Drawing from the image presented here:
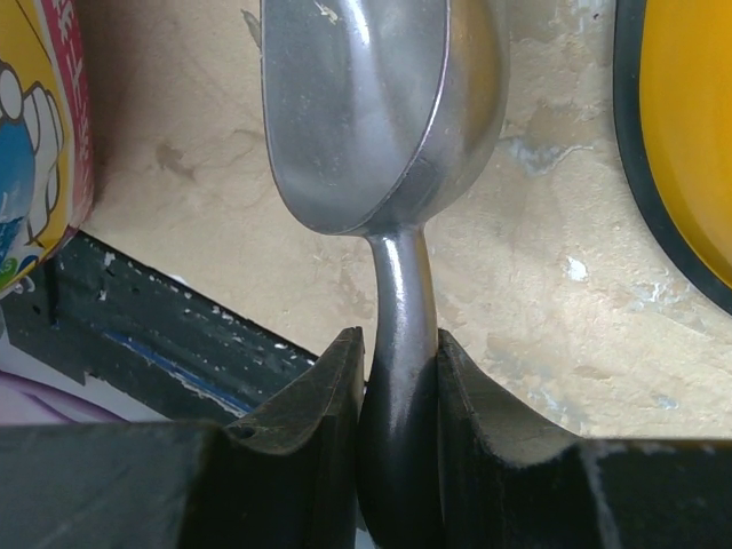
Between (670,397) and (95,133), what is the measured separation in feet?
0.938

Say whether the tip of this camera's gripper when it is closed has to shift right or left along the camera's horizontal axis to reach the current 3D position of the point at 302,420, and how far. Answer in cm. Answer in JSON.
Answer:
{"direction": "left", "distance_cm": 2.0}

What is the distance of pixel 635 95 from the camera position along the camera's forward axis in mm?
141

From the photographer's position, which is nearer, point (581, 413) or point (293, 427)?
point (293, 427)

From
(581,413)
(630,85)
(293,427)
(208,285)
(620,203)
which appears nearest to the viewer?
(293,427)

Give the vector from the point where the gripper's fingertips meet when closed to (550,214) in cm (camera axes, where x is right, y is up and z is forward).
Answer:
(5.8, 5.0, 2.9)

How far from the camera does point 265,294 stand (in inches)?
10.06

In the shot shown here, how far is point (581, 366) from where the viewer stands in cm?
20.0

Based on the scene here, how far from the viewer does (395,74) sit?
102 mm

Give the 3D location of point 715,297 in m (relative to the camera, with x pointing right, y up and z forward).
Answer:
(0.119, -0.008, 0.159)

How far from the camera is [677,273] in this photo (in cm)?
16.7

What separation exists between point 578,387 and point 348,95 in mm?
161

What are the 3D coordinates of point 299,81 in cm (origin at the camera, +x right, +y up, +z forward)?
(-1.6, 4.6, 12.2)

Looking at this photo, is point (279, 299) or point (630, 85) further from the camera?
point (279, 299)

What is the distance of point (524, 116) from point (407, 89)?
0.079m

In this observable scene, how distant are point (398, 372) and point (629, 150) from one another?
10.2 cm

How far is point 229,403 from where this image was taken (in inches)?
11.82

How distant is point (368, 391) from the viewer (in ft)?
0.386

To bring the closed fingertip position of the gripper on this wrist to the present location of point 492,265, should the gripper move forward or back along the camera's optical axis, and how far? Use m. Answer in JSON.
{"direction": "forward", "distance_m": 0.048}

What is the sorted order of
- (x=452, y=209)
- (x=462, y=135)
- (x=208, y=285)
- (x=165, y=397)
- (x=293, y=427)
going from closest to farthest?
(x=293, y=427) → (x=462, y=135) → (x=452, y=209) → (x=208, y=285) → (x=165, y=397)

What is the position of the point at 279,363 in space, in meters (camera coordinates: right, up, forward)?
(-0.046, -0.048, 0.272)

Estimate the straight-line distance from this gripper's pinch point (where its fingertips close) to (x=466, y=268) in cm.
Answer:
6.9

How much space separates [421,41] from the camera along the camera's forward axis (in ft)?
0.325

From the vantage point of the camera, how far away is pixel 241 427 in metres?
0.081

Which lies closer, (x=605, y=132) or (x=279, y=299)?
(x=605, y=132)

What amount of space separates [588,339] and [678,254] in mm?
51

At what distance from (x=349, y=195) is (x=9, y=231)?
0.450 ft
